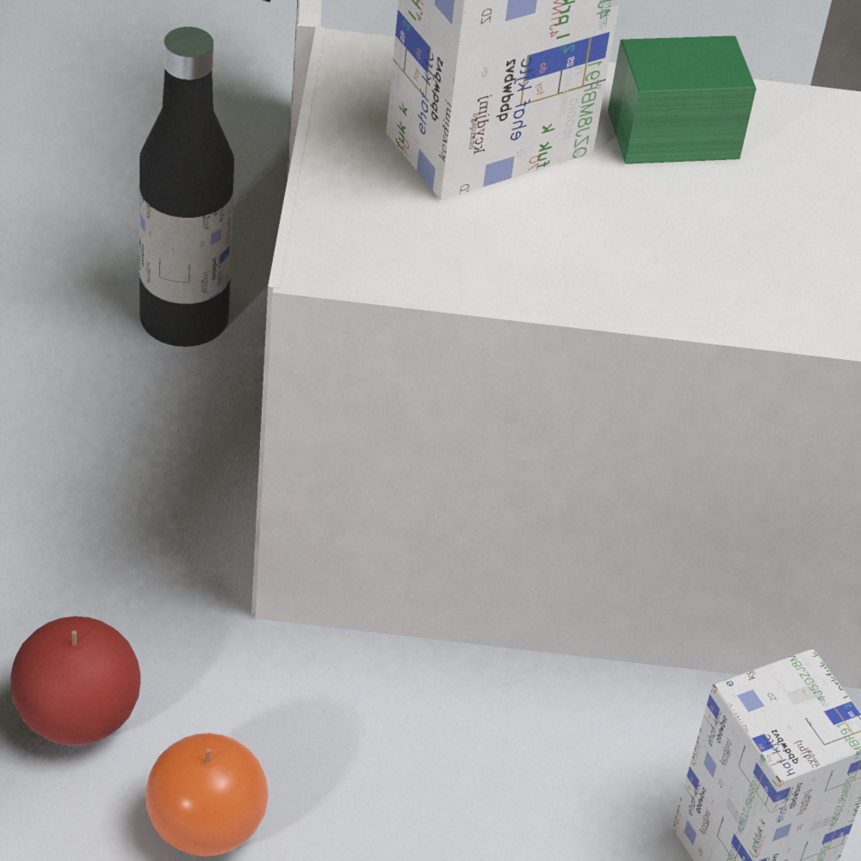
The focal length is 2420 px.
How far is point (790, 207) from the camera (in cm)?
134.7
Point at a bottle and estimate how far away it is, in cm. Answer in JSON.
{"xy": [186, 202], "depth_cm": 152.2}
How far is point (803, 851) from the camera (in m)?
1.317
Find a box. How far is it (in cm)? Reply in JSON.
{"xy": [681, 99], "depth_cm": 133.1}
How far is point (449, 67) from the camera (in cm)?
126.5
